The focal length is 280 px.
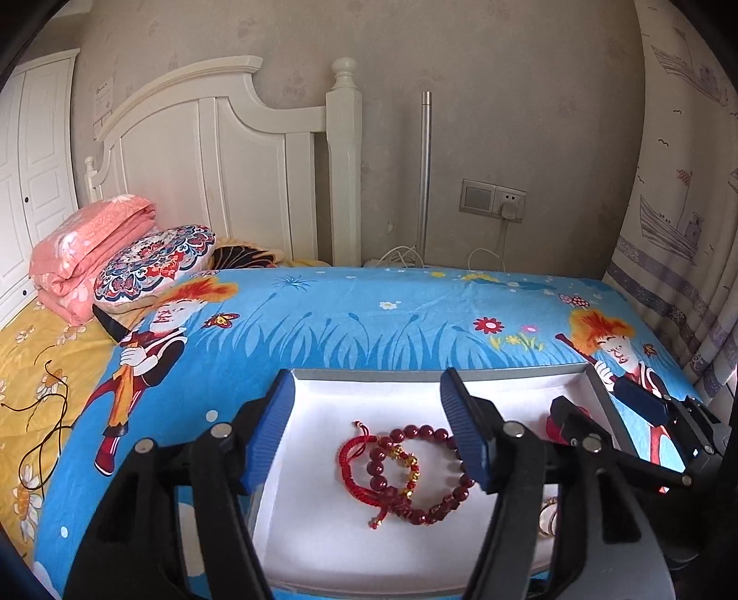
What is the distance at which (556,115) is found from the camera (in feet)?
1.566

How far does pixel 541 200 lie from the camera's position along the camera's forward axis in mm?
612

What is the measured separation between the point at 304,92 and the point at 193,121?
0.387 metres

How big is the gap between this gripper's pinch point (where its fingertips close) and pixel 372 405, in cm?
10.6

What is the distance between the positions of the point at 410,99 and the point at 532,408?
0.693m

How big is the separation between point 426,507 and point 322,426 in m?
0.101

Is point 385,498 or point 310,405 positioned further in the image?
point 310,405

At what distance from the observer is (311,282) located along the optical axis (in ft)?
1.270

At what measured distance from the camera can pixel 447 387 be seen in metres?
0.111

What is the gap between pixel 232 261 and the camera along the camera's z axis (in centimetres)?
68.3

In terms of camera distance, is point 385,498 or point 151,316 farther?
point 151,316

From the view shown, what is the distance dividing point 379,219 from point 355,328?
506 millimetres

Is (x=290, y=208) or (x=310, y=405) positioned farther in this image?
(x=290, y=208)

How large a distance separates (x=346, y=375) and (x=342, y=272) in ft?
0.724

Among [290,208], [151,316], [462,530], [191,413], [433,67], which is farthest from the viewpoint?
[290,208]

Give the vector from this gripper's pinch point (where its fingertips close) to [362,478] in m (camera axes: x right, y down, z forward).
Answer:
(-0.004, 0.088, 0.043)

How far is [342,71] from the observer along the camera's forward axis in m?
0.511

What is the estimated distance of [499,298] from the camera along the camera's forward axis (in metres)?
0.374

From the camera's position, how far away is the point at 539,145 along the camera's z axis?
538 millimetres

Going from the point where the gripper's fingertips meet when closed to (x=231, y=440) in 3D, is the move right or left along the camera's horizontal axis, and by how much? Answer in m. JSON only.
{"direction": "left", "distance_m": 0.040}

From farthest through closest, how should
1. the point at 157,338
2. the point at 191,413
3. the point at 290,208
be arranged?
1. the point at 290,208
2. the point at 157,338
3. the point at 191,413

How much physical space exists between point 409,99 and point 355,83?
14.4 centimetres

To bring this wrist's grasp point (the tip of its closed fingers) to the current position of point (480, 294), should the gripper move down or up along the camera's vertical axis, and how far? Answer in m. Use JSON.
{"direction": "up", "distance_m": 0.048}

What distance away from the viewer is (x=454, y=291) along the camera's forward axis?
1.263 ft

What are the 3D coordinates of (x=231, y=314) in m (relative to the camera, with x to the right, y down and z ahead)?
(-0.172, 0.014, 0.331)

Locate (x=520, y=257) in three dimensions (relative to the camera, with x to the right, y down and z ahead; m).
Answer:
(0.425, -0.130, 0.709)

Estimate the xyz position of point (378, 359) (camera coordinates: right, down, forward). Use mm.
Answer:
(11, 56, 282)
